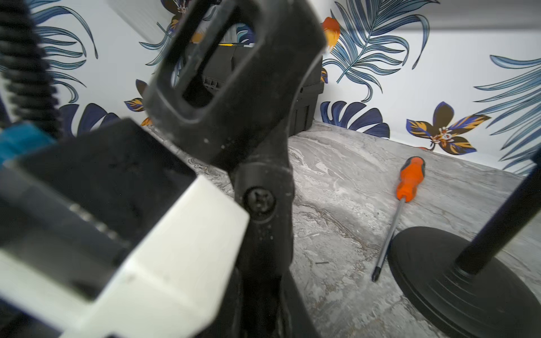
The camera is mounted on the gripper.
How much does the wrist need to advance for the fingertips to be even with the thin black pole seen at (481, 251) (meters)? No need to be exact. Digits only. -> 0.06
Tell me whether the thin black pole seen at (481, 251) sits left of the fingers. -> No.
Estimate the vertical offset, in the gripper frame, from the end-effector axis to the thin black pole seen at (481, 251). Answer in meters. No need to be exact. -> 0.05 down
